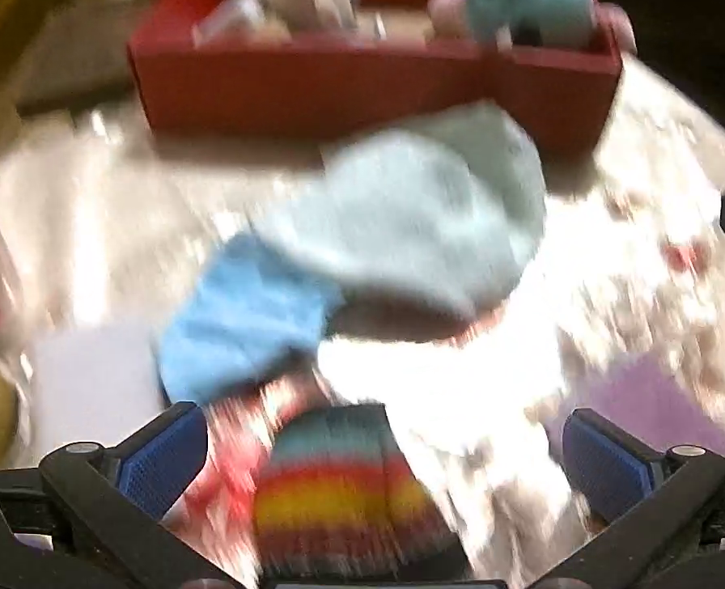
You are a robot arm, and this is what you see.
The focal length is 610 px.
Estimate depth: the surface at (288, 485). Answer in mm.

210 mm

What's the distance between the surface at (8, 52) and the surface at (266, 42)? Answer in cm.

74.4 cm

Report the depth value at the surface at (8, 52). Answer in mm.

781 mm

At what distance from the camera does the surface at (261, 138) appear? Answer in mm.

354 mm

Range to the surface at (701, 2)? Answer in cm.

54.4 cm

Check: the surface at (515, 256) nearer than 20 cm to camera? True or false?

False

